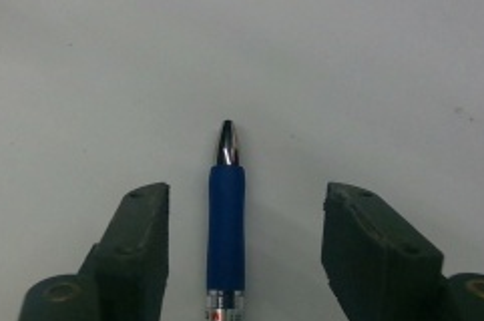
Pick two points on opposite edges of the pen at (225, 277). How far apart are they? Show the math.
Actual size: about 1.1 cm
Endpoints: (207, 276), (243, 278)
Apparent size = sqrt((243 - 207)^2 + (278 - 276)^2) = 36 px
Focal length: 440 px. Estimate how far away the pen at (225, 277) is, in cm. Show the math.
Depth = focal length * actual size / apparent size = 440 * 1.1 / 36 = 13.4 cm
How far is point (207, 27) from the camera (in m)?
0.157
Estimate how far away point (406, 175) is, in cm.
14.5
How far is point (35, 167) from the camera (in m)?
0.146
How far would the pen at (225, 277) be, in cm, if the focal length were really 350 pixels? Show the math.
Depth = focal length * actual size / apparent size = 350 * 1.1 / 36 = 10.7 cm
